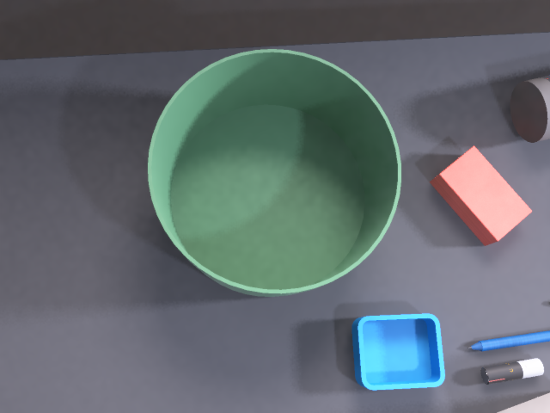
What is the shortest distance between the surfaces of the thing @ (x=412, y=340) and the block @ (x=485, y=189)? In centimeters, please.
8.7 cm
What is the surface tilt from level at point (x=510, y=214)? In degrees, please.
0°
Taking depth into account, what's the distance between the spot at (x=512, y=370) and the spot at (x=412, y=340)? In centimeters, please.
8.7 cm
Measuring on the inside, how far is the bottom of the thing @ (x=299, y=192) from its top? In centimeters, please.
9.3 cm
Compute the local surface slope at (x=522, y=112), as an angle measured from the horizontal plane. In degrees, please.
90°
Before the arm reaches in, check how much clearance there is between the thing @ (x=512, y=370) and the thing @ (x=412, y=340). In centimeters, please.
4.0 cm
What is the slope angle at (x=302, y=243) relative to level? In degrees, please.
0°
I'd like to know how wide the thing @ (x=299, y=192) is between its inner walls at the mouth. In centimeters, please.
18.4 cm
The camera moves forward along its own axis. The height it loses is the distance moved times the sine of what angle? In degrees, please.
76°
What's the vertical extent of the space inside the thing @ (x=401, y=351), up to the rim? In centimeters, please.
2.2 cm
